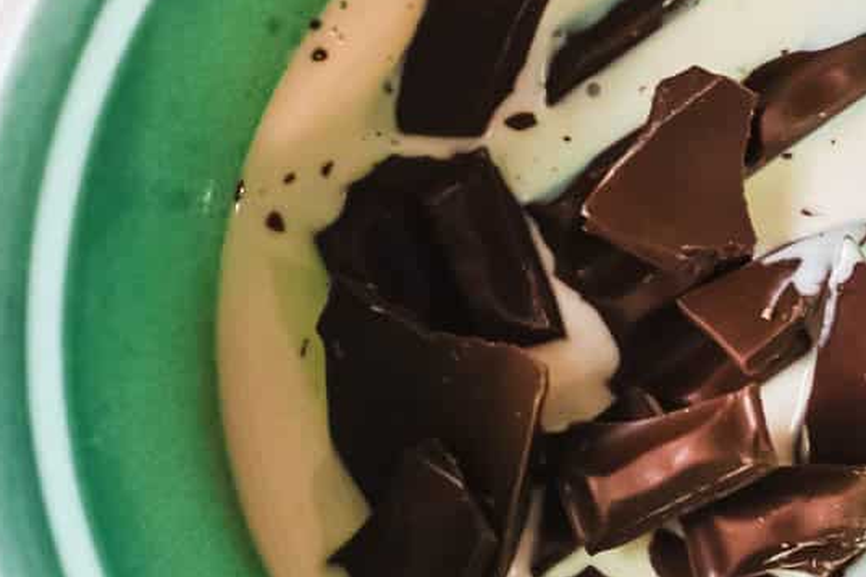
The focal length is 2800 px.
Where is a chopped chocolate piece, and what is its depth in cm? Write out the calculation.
Pixel: (432, 404)
Edge pixels: (325, 306), (525, 495)
Span in pixels = sqrt((525 - 325)**2 + (495 - 306)**2) = 275 px
Physical span ~ 3.1 cm
Distance from the camera = focal length * physical span / span in pixels = 2800 * 3.1 / 275 = 31.6 cm
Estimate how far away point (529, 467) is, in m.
0.313
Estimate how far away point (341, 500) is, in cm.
31.9
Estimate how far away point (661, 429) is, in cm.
30.8
